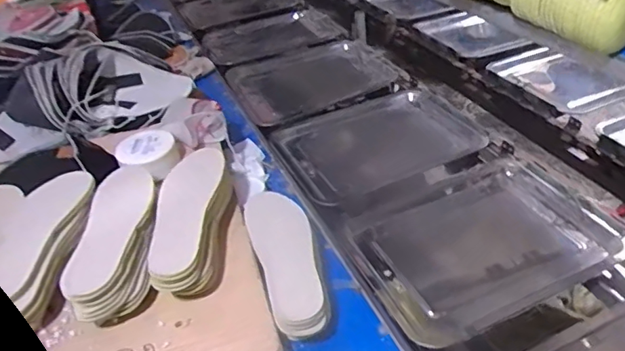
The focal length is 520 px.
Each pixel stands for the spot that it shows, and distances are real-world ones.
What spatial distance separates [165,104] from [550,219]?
792mm

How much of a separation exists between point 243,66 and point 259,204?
62.8 centimetres

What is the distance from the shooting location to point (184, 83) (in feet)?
3.92

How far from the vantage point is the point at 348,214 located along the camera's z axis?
0.83 m

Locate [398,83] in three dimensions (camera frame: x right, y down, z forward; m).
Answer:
(0.202, -0.216, 1.213)

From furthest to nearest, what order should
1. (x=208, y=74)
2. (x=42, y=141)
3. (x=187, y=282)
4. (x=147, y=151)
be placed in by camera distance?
(x=208, y=74) → (x=42, y=141) → (x=147, y=151) → (x=187, y=282)

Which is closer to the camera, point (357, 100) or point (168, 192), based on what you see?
point (168, 192)

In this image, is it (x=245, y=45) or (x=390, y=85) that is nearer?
(x=390, y=85)

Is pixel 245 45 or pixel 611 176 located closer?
pixel 611 176

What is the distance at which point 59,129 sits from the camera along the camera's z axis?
1.12 meters

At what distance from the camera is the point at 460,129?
102.4cm

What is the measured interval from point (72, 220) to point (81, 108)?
40.3 centimetres

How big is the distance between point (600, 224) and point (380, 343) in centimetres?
37.0

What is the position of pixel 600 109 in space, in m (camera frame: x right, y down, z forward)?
(0.577, -0.132, 1.039)

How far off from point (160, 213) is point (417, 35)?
3.006 ft

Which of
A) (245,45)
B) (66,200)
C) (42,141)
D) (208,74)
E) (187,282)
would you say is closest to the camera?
(187,282)

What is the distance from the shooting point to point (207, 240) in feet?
2.34

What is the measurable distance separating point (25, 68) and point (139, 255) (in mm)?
691

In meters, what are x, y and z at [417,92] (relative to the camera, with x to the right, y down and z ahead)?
(0.232, -0.183, 1.145)

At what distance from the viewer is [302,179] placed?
39.05 inches

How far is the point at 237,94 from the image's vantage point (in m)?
1.27

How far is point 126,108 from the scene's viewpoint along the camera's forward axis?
3.778 ft

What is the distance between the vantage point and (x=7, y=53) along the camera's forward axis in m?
1.21
